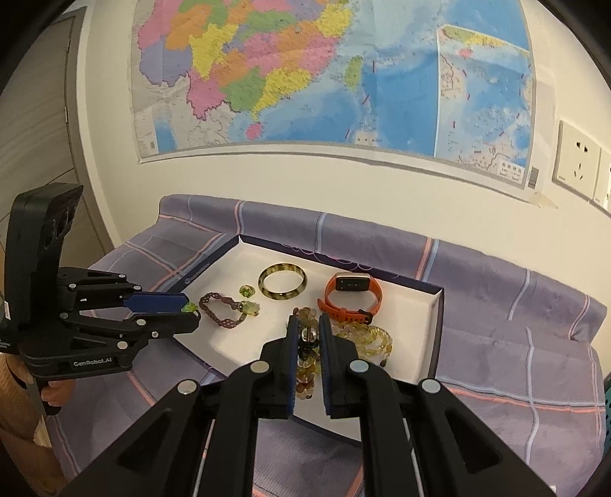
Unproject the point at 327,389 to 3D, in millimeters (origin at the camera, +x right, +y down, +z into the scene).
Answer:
(7, 41, 70)

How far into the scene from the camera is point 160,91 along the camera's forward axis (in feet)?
1.20

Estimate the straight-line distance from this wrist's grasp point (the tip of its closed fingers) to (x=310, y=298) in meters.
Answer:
0.15

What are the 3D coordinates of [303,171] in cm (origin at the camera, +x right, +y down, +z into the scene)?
(-0.6, -14.5, 34.4)

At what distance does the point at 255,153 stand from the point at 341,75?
198mm

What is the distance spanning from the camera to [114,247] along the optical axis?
1.11 metres

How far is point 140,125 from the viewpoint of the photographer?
46.7 cm

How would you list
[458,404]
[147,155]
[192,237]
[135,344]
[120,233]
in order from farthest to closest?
[120,233]
[147,155]
[192,237]
[135,344]
[458,404]

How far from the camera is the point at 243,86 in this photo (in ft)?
0.95

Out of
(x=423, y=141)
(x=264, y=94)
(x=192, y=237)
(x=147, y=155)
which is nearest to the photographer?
(x=423, y=141)

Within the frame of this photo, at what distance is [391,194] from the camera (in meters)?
0.30

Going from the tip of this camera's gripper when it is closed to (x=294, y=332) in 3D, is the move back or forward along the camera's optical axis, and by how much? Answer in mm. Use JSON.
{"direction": "back", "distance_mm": 27}

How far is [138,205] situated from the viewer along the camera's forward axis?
2.369 feet

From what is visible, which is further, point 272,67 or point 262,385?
point 272,67

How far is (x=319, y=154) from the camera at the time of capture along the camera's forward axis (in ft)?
1.04

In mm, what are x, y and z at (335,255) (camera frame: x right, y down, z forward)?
(45, -14, 365)

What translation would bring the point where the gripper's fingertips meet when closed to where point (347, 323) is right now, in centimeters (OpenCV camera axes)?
(4.1, 2.4, 10.7)

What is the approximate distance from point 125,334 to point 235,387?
0.11m

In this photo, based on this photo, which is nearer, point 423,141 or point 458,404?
point 458,404

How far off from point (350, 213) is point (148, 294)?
289 mm

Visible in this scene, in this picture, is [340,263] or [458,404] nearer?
[458,404]

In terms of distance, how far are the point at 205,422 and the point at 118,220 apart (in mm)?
1401

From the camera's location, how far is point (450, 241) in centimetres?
28.7

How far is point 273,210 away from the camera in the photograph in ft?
1.29

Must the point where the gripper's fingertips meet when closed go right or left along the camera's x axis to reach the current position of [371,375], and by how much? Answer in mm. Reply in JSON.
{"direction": "right", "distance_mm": 20}

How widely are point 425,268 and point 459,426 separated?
290 mm

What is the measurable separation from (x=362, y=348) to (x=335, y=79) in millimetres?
325
